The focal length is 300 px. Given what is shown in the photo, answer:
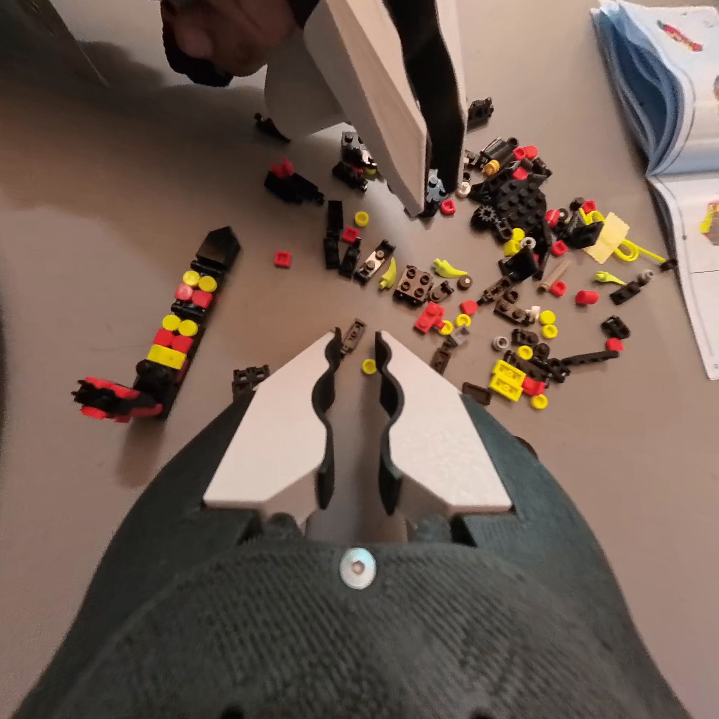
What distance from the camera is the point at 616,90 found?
206mm

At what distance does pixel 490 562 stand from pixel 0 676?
8.24 inches

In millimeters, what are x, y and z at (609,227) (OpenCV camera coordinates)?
(154, -81, 185)

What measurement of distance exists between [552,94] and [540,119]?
0.075 ft

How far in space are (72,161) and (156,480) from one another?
0.198 meters

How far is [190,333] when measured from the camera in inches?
5.74

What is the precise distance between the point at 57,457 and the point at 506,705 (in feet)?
0.618

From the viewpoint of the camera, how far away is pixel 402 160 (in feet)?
0.347

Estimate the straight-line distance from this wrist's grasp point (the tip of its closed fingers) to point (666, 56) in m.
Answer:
0.248

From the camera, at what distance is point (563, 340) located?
0.173 metres

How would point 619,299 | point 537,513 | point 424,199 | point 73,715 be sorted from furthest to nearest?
point 619,299, point 424,199, point 537,513, point 73,715

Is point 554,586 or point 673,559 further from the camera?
point 673,559

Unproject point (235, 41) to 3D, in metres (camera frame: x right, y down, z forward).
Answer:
(-0.051, -0.131, 0.124)

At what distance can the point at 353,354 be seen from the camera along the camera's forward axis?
0.529ft

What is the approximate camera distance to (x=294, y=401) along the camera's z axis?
0.090 meters

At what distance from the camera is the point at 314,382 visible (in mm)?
98

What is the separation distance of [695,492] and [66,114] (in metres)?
0.404

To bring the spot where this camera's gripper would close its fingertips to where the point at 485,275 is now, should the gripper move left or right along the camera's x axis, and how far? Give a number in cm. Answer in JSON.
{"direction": "right", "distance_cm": 7.3}

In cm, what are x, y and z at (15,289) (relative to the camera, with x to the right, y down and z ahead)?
(-17.1, -3.5, 15.0)

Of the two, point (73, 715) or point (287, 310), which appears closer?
point (73, 715)

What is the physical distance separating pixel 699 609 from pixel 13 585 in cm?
32.6

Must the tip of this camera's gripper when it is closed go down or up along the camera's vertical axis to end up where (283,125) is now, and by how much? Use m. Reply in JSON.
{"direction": "up", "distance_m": 0.082}

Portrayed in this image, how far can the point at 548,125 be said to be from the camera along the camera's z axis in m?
0.197

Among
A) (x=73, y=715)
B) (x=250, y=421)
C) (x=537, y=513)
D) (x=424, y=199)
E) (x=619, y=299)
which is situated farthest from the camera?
(x=619, y=299)

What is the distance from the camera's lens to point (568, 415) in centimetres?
16.6

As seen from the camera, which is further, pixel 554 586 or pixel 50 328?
pixel 50 328

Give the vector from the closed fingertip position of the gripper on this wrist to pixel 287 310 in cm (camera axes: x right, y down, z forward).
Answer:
(-3.9, -1.2, 0.9)
